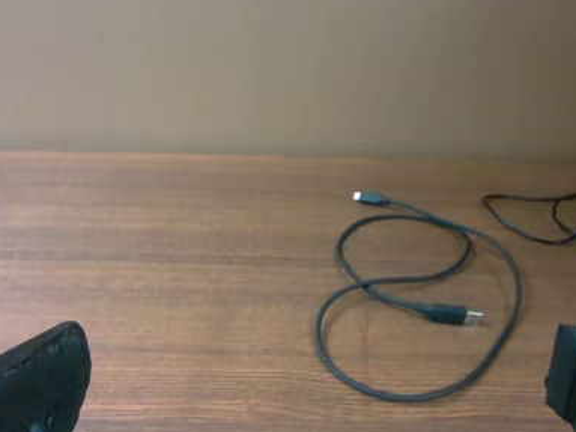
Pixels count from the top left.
### How far is the small plug at (373, 199) laterally from where the fingertips are (mm)? No need to be exact. Answer in JSON. Use signs: + is right.
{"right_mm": 47}

### Tell me how far into the scene the small plug at (373, 199) sits, measured from the camera. Report lengths in mm. No need to be exact. Answer in JSON.
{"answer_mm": 526}

